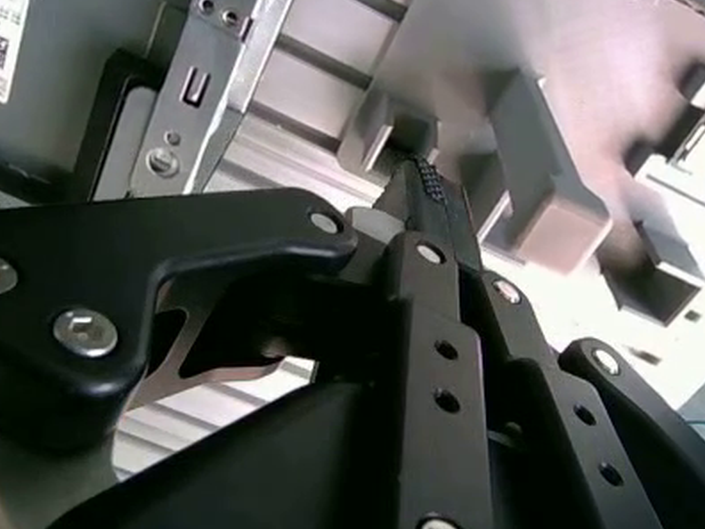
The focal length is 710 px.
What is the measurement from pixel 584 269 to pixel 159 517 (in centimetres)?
38.4

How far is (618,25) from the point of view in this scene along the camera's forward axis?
33.7 cm

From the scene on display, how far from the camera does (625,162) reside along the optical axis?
0.375 metres

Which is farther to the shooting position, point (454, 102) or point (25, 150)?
point (454, 102)

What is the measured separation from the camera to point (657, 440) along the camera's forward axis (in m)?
0.106

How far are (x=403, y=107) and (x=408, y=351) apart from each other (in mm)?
289

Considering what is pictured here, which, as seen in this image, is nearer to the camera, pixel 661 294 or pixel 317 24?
pixel 317 24

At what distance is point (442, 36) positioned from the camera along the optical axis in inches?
13.63

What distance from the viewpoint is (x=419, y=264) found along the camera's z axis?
4.62 inches

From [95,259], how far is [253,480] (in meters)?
0.034

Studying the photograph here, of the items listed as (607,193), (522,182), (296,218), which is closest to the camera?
(296,218)

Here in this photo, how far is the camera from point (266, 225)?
0.355ft

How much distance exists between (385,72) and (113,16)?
0.594 feet

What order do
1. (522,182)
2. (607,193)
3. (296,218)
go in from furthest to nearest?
(607,193) → (522,182) → (296,218)

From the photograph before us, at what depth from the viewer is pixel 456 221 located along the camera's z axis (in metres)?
0.148

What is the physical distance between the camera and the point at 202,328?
4.10 inches

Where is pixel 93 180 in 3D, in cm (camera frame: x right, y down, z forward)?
(-7.9, -2.6, 21.6)

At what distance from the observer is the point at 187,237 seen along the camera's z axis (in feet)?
0.320

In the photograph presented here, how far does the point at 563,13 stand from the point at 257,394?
1.024ft

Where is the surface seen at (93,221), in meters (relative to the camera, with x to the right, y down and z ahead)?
(-0.034, -0.006, 0.092)

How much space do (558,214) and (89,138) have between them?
5.99 inches

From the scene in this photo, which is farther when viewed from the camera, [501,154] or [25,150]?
[501,154]

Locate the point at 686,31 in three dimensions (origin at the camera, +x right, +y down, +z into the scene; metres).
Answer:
(0.163, -0.114, 0.335)
